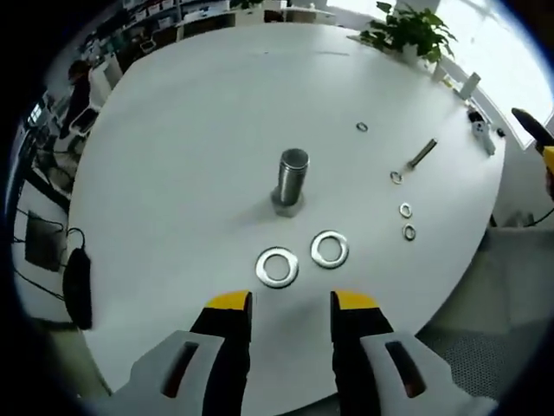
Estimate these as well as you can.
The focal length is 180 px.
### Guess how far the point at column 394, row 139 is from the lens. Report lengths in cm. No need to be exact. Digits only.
23

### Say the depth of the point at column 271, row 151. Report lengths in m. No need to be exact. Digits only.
0.20

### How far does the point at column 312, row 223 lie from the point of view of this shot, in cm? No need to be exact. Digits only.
17

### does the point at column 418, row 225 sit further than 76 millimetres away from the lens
Yes

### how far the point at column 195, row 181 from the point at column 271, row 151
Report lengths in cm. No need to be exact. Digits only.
9

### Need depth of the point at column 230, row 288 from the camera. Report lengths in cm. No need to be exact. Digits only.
14

